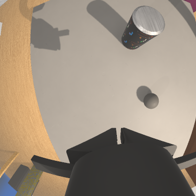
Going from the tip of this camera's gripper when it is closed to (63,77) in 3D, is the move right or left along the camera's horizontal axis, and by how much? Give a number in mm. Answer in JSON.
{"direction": "left", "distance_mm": 118}

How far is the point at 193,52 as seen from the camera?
0.210 metres

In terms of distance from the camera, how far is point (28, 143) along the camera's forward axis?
1285mm

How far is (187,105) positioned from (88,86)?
1.103 feet

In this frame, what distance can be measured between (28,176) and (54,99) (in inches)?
71.82

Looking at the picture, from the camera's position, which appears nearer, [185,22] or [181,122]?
[185,22]

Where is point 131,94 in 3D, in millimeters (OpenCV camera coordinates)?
(92, -10, 270)

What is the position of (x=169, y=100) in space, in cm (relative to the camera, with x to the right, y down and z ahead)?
(21.6, 0.7, 26.3)

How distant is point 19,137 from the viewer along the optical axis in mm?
1288

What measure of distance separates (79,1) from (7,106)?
166.2 centimetres

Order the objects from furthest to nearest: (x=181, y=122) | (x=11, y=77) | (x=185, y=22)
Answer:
(x=11, y=77) → (x=181, y=122) → (x=185, y=22)

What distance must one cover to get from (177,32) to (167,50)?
0.079m

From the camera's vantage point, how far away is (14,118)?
118.7 centimetres

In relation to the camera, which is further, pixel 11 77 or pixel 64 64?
pixel 11 77

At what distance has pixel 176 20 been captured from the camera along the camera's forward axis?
0.189 meters

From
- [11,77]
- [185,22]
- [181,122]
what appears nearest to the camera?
[185,22]

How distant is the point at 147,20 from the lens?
0.104m

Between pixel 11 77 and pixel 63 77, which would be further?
pixel 11 77

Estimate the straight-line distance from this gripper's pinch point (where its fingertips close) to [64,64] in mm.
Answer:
238

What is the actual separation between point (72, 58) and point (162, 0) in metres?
0.344

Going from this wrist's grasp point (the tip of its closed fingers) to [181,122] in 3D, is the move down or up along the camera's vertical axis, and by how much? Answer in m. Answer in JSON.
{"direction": "down", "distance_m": 0.057}

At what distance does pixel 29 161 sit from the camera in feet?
4.770

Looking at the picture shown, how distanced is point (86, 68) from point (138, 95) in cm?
16.0

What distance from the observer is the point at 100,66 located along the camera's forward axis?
258 mm

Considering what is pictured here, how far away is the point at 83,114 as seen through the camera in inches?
11.78

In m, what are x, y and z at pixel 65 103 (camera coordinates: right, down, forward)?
(-0.095, 0.016, 0.295)

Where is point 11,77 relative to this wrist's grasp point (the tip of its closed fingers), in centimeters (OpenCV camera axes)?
(-116.3, -29.8, 91.7)
